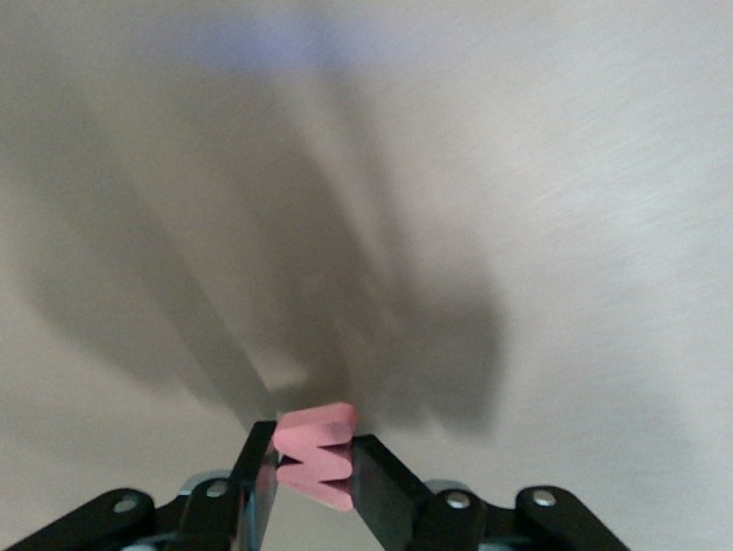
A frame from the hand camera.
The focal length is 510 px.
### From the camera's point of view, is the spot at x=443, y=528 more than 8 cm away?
yes

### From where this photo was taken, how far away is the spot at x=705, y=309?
12.8 cm

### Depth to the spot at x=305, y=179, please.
12.8 cm

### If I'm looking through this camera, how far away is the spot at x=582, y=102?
11.3 cm

